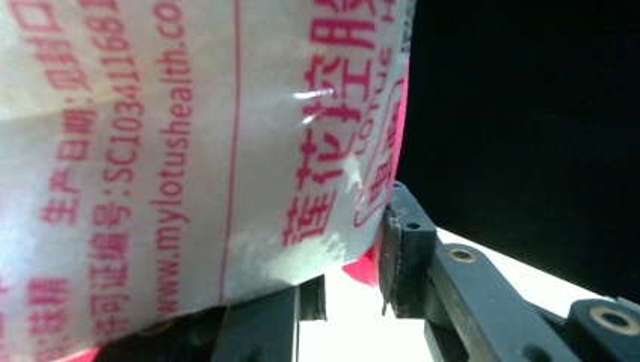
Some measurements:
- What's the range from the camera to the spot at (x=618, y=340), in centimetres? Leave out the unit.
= 5.3
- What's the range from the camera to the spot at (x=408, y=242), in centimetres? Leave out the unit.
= 7.5
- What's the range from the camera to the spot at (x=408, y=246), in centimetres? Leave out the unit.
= 7.5
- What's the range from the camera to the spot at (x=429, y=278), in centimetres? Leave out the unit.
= 7.7
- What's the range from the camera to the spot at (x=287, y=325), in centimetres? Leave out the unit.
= 5.4
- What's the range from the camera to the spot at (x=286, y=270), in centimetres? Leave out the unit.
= 6.1
